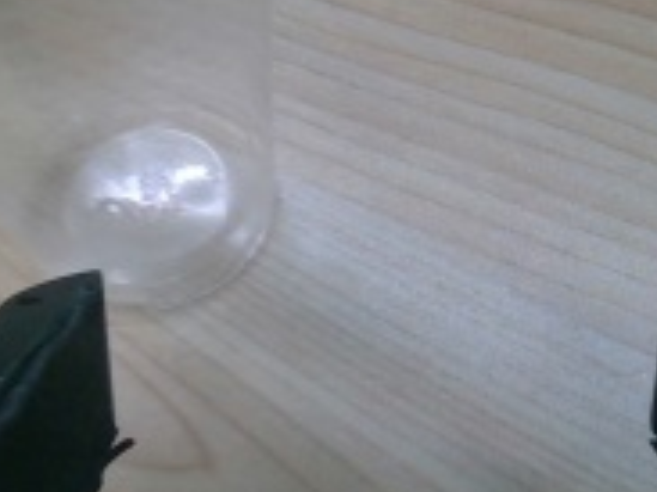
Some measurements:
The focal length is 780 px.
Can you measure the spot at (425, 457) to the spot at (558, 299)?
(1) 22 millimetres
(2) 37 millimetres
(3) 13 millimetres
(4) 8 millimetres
(2)

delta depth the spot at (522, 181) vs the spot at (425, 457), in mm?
26 millimetres.

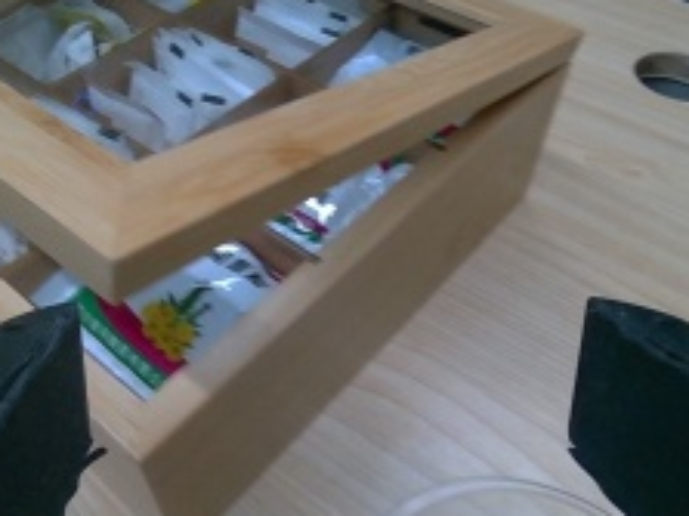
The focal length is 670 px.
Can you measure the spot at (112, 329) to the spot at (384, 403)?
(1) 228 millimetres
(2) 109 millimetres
(2)

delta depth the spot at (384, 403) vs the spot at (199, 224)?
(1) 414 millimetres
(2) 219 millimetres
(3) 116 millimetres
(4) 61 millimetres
(3)

